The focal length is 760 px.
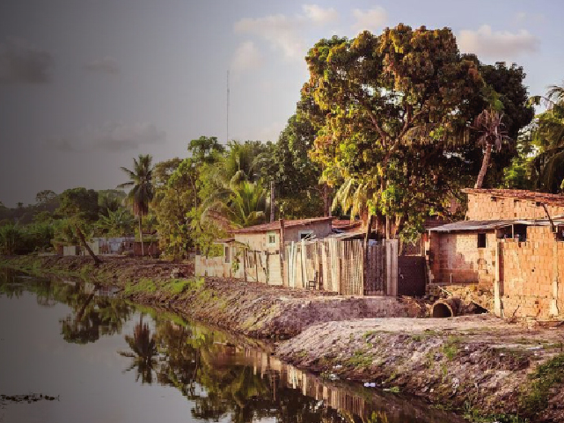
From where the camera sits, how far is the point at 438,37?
1099 inches

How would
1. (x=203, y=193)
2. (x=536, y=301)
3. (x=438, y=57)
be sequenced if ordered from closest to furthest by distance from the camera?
1. (x=536, y=301)
2. (x=438, y=57)
3. (x=203, y=193)

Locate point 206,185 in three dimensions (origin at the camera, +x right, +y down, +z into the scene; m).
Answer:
(-5.00, -1.68, 49.99)

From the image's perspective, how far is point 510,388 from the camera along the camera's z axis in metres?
13.9

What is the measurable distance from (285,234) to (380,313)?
39.3ft

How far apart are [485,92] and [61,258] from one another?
50.4m

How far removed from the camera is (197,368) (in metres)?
20.8

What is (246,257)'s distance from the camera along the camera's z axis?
114 feet

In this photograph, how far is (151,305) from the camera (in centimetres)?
3692

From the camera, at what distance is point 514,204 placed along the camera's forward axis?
1092 inches

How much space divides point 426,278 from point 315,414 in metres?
11.1

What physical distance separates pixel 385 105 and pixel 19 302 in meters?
21.8

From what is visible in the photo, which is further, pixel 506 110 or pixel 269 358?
pixel 506 110

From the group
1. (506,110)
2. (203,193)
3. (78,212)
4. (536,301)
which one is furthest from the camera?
(78,212)

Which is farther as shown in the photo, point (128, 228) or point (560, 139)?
point (128, 228)

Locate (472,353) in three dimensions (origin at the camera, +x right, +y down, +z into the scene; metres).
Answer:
(3.82, 2.85, 15.48)

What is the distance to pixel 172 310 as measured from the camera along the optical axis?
3419cm

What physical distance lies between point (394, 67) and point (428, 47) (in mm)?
1438

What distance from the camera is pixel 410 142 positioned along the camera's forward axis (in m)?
28.8

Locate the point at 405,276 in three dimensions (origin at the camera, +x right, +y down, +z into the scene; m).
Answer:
(4.01, 2.12, 24.98)

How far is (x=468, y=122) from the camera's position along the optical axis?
98.7 ft

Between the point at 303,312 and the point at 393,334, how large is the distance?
542 centimetres

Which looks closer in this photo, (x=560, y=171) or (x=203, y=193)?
(x=560, y=171)
